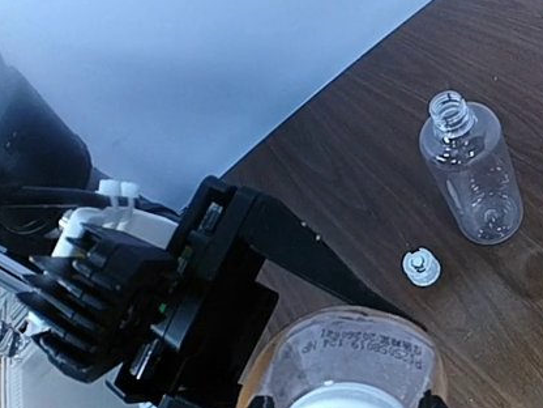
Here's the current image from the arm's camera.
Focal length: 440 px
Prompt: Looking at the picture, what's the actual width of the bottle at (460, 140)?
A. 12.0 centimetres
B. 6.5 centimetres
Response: B

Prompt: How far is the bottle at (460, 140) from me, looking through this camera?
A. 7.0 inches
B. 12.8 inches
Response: B

